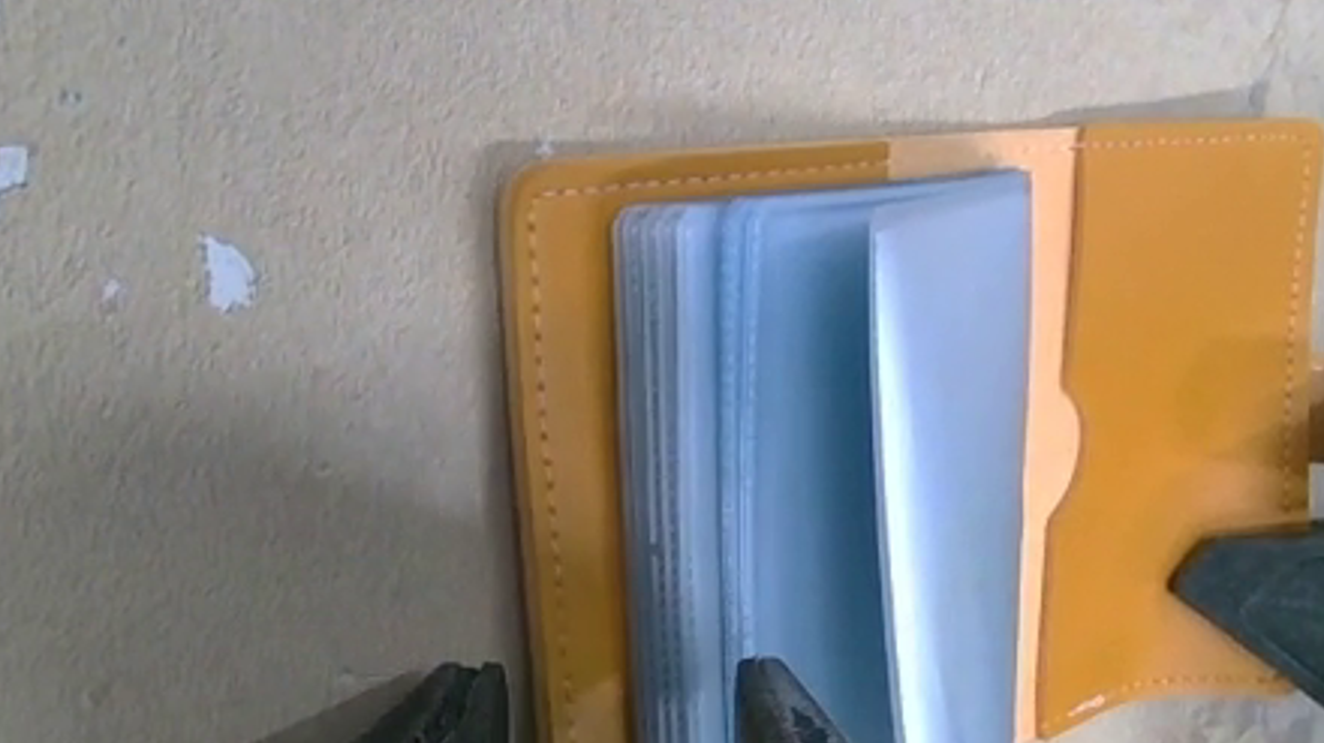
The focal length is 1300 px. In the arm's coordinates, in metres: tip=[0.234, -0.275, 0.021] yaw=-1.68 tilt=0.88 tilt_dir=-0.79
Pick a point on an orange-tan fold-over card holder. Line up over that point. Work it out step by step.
Orange-tan fold-over card holder: pixel (1190, 407)
Going straight down, the gripper lands at: (569, 669)
Error right in the picture ≈ 0.123 m
Error up in the picture ≈ 0.023 m
Picture right, in the arm's axes = (cos(yaw), sin(yaw)) = (cos(-1.68), sin(-1.68)) = (-0.109, -0.994)
Picture up, in the arm's axes = (-sin(yaw), cos(yaw)) = (0.994, -0.109)
Move = error right × picture right + error up × picture up = 0.123 × (-0.109, -0.994) + 0.023 × (0.994, -0.109) = (0.009, -0.125) m
Target = tip + move = (0.234, -0.275) + (0.009, -0.125) = (0.243, -0.400) m
Length of the move = √(0.009² + (-0.125)²) = 0.125 m
Lined up already (within 0.02 m)? 0.125 ≥ 0.02, so no
